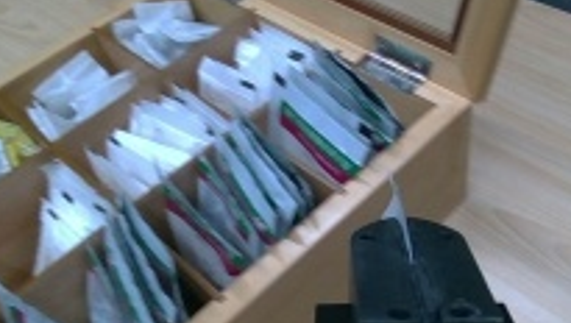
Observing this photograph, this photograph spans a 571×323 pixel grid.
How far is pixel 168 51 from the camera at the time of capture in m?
0.380

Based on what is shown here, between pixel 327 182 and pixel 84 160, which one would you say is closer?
pixel 327 182

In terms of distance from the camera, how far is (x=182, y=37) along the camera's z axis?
0.369 meters

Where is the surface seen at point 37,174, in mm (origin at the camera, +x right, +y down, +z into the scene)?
(-123, 7, 319)

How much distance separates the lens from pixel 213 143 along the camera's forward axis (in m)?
0.296

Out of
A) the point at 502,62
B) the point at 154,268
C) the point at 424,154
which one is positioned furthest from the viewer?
the point at 502,62

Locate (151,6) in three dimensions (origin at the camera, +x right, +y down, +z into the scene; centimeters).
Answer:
(-8.1, -9.5, 39.9)

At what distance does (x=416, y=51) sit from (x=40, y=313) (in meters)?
0.214

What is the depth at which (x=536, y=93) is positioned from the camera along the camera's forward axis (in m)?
0.386

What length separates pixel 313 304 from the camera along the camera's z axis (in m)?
0.269

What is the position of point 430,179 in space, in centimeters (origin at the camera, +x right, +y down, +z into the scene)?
(7.2, 0.9, 29.5)

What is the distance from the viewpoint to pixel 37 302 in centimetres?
26.8

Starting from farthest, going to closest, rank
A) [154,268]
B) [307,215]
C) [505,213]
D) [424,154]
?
[505,213] → [424,154] → [307,215] → [154,268]

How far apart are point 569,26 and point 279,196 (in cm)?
29.3

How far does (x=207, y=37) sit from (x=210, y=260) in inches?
5.98

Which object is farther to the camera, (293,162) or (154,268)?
(293,162)

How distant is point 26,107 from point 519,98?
0.987 feet

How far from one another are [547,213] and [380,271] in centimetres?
26.2

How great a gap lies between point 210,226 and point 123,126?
95 millimetres

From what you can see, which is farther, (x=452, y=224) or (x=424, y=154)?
(x=452, y=224)

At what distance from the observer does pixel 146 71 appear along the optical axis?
0.359m

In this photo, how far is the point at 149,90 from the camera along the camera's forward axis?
345 mm

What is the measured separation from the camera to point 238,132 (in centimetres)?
28.5
